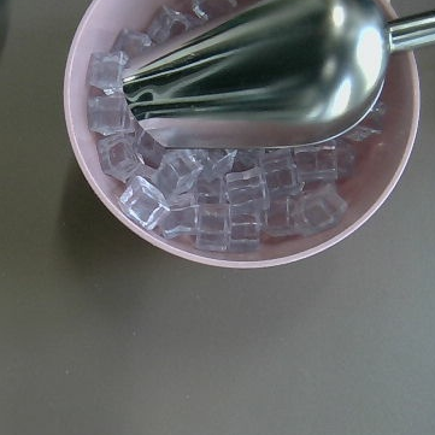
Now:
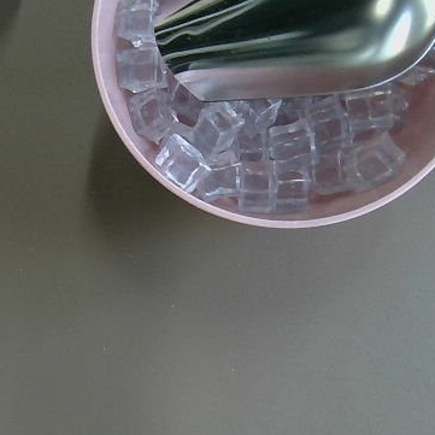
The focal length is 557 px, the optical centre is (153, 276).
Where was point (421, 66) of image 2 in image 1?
[362, 126]
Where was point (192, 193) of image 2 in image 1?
[152, 230]
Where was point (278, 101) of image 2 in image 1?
[234, 151]
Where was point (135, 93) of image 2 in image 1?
[105, 135]
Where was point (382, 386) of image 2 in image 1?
[328, 417]
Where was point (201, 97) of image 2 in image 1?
[164, 143]
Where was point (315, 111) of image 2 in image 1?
[267, 161]
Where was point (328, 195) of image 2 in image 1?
[278, 237]
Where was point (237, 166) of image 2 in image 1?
[196, 208]
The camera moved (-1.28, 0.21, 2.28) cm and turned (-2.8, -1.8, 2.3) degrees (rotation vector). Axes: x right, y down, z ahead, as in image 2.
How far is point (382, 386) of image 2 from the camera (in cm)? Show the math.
In image 1: (328, 417)
Lens distortion: small
Without the rotation = (328, 417) rotated by (2.8, 1.8, -2.3) degrees = (350, 382)
Parallax in x = 350 - 382 = -32 px
Pixels from centre = 350 - 153 = 197 px
Depth = (focal length × move right - pixels from centre × move ahead) / parallax = (557 × (-1.28) - 197 × 2.28) / (-32) = (-712.96 - 449.16) / (-32) = -1162.12 / (-32) = 36.3 cm
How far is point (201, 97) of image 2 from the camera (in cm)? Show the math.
In image 1: (164, 143)
Lens distortion: small
Without the rotation = (164, 143) rotated by (2.8, 1.8, -2.3) degrees = (176, 113)
Parallax in x = 176 - 201 = -25 px
Pixels from centre = 176 - 153 = 23 px
Depth = (focal length × move right - pixels from centre × move ahead) / parallax = (557 × (-1.28) - 23 × 2.28) / (-25) = (-712.96 - 52.44) / (-25) = -765.4 / (-25) = 30.6 cm
